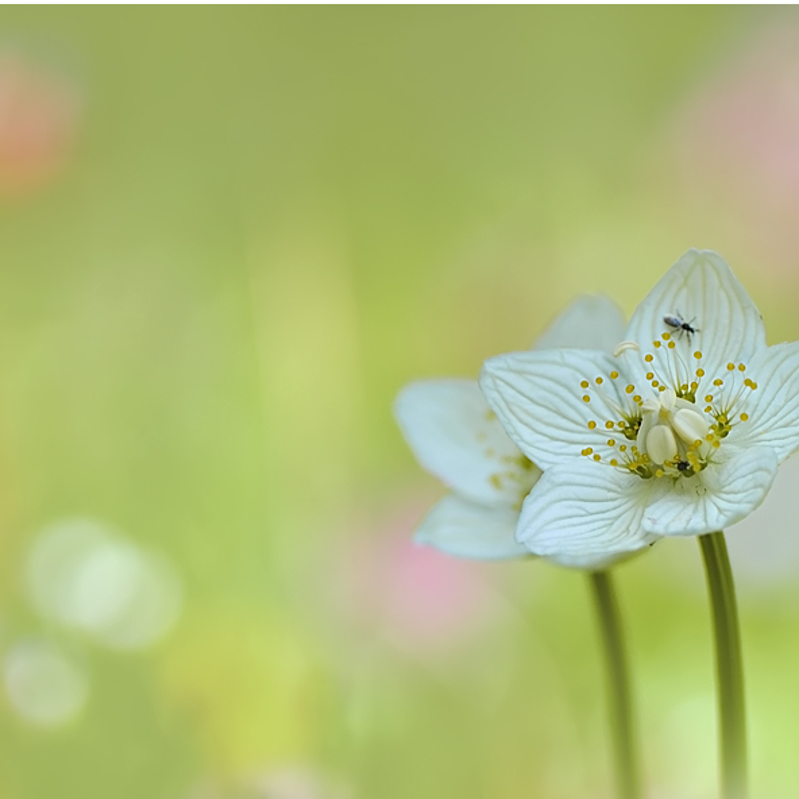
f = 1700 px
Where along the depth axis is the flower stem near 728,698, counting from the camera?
0.10 m
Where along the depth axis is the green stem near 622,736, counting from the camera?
0.11 m
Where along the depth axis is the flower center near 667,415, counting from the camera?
0.11 m
